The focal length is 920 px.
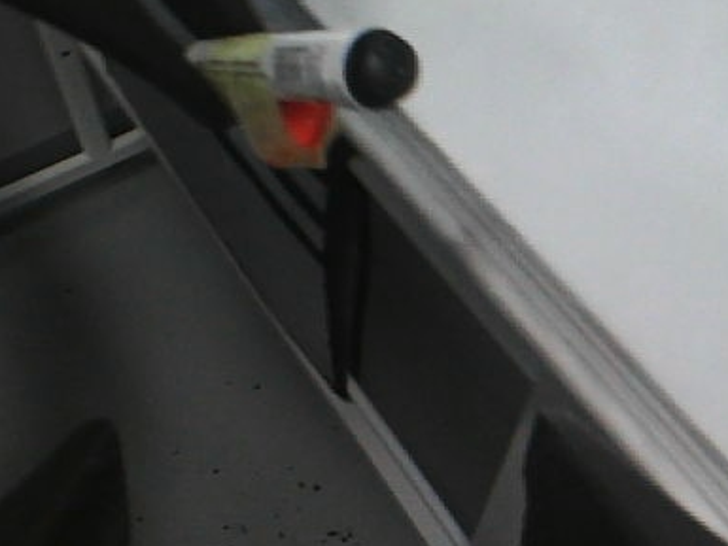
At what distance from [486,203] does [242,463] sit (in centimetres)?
94.4

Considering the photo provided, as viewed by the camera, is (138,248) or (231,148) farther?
(138,248)

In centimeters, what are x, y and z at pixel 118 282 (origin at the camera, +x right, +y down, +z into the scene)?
(-34.8, 1.3, 130.2)

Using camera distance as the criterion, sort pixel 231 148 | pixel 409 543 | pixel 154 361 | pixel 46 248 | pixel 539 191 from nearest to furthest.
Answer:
pixel 539 191, pixel 231 148, pixel 409 543, pixel 154 361, pixel 46 248

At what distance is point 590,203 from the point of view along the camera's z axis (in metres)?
0.26

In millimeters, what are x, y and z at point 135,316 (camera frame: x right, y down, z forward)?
(-317, 60, 1275)

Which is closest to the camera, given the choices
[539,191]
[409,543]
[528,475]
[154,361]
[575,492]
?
[575,492]

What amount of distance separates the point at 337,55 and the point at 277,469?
1.02m

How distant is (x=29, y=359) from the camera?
1.25 metres

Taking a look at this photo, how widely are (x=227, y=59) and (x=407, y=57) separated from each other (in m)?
0.06

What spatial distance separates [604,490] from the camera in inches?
3.66

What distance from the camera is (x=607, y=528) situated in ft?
0.29

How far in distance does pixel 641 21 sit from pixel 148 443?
3.416ft

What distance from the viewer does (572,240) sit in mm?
263

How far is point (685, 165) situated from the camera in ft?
0.80

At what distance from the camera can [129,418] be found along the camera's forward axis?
1.21 m

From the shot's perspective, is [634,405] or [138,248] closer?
[634,405]

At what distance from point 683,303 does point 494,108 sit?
79mm

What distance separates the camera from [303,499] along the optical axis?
3.719 ft

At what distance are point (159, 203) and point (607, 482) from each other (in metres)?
1.32

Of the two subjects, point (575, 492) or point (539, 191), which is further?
point (539, 191)

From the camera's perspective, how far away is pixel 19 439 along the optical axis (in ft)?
3.94

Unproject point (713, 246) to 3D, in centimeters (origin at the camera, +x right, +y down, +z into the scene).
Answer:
(8.9, -0.7, 24.0)
